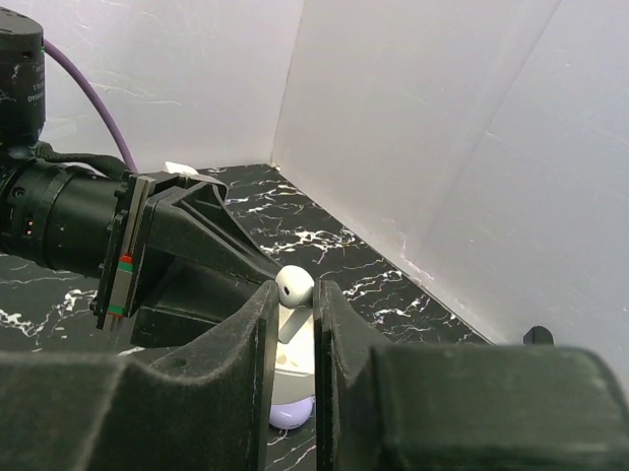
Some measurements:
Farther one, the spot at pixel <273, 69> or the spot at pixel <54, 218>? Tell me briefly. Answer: Looks like the spot at pixel <273, 69>.
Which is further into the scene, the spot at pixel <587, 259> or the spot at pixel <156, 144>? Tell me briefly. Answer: The spot at pixel <156, 144>, by depth.
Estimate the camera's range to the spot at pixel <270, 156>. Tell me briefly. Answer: Roughly 87.3 centimetres.
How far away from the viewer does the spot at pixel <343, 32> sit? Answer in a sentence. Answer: The camera is 67.6 centimetres from the spot at pixel <343, 32>.
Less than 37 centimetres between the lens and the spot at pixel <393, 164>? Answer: No
